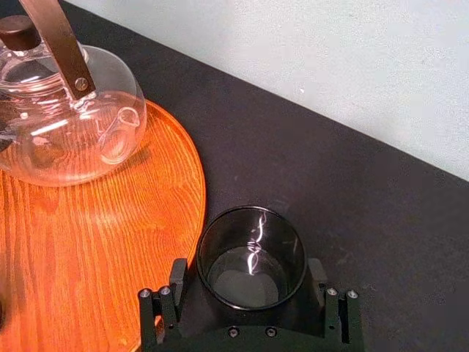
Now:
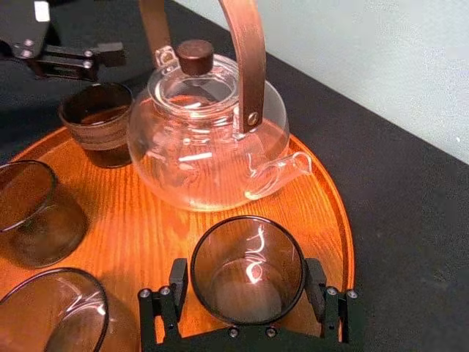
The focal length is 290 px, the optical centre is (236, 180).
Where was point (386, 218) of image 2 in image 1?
[243, 162]
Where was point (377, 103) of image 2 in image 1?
[238, 69]
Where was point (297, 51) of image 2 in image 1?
[165, 29]
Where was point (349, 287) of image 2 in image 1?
[203, 221]
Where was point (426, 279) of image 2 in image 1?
[273, 204]
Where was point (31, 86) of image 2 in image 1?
out of view
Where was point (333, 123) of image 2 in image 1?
[201, 91]
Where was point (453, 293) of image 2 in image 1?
[292, 210]
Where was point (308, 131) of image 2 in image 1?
[178, 101]
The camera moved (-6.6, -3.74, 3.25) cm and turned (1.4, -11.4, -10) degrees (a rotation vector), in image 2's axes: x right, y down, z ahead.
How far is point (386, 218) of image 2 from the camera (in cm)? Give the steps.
Same point in image 1: (243, 162)
Lens distortion: small
With the camera's turn undone = (243, 162) rotated by (-1.4, 11.4, 10) degrees = (304, 175)
Shift in x = 304 − 386 = -82 px
Pixels from centre = 304 − 236 = 68 px
Depth = (focal length × move right − pixels from centre × move ahead) / shift = (290 × (-6.6) − 68 × 3.25) / (-82) = (-1914 − 221) / (-82) = -2135 / (-82) = 26.0 cm
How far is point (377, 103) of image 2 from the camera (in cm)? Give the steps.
Same point in image 1: (238, 69)
Lens distortion: small
With the camera's turn undone = (238, 69) rotated by (-1.4, 11.4, 10) degrees = (315, 81)
Shift in x = 315 − 377 = -62 px
Pixels from centre = 315 − 236 = 79 px
Depth = (focal length × move right − pixels from centre × move ahead) / shift = (290 × (-6.6) − 79 × 3.25) / (-62) = (-1914 − 256.75) / (-62) = -2170.75 / (-62) = 35.0 cm
